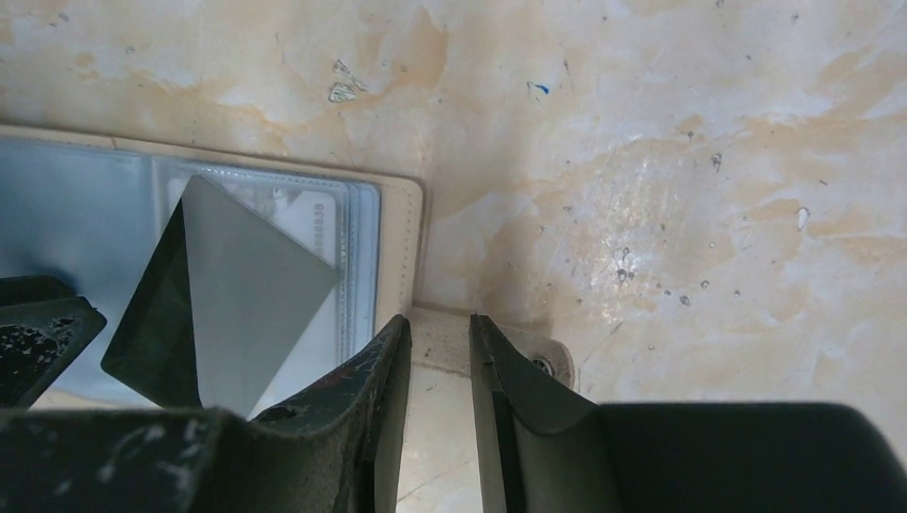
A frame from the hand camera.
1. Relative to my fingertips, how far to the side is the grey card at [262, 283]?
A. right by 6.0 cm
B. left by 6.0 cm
B. left by 6.0 cm
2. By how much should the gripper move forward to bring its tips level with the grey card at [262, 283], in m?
0.013 m
